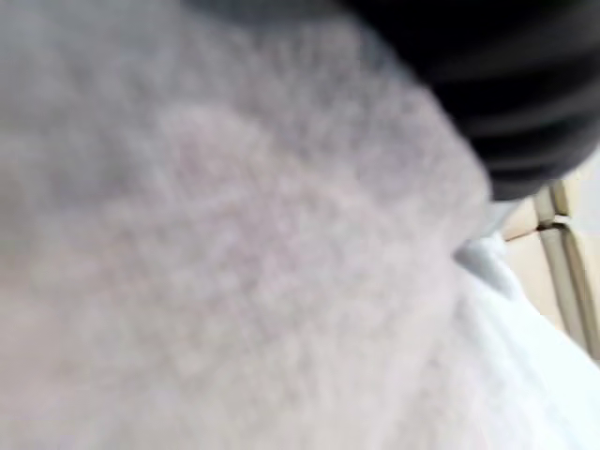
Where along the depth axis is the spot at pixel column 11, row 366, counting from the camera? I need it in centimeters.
approximately 4.7 centimeters
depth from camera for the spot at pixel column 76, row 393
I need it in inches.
approximately 2.0 inches
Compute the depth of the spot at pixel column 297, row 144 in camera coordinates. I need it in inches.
approximately 2.6 inches
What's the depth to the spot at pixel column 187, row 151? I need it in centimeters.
approximately 5.5 centimeters
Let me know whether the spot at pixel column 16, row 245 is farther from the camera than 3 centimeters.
yes
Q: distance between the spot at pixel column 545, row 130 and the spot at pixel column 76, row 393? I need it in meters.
approximately 0.105 meters
